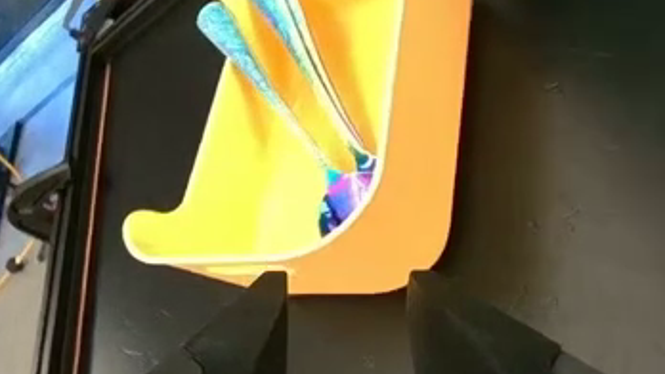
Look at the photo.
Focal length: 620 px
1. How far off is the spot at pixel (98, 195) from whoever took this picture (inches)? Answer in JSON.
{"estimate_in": 18.4}
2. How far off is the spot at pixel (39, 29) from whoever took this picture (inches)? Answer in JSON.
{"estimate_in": 129.9}
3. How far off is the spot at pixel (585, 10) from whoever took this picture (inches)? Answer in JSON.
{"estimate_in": 11.0}
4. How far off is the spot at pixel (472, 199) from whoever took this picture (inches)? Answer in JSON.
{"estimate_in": 10.5}
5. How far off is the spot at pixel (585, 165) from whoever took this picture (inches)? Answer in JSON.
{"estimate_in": 9.6}
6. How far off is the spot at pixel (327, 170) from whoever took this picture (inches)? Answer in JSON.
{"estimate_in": 12.1}
